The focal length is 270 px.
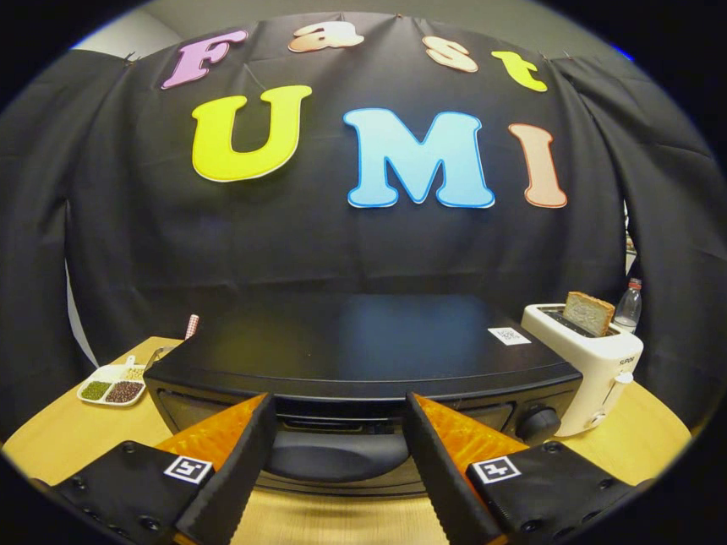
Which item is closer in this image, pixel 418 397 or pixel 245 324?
pixel 418 397

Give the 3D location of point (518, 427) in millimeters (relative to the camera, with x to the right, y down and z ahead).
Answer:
(112, 120, 136)

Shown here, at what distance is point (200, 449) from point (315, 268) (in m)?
0.516

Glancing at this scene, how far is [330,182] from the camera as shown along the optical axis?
54.7cm

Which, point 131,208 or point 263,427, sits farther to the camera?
point 131,208

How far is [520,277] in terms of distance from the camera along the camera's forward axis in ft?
2.015

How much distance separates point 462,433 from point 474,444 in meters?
0.010

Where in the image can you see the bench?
[68, 439]

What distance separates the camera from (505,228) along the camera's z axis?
1.939 feet

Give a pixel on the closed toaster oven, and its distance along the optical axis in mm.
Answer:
(356, 351), 185 mm

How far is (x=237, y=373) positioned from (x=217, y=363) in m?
0.021

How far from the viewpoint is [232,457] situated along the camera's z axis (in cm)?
6.6

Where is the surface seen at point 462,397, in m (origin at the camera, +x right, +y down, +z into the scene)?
(0.056, 0.078, 0.128)

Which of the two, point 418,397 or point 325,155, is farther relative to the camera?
point 325,155

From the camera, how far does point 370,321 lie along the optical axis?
0.812 feet

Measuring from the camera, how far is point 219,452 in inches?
2.67

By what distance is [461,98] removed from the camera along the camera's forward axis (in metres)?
0.540

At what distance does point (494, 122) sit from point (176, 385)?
0.838m

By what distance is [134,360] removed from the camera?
15.95 inches
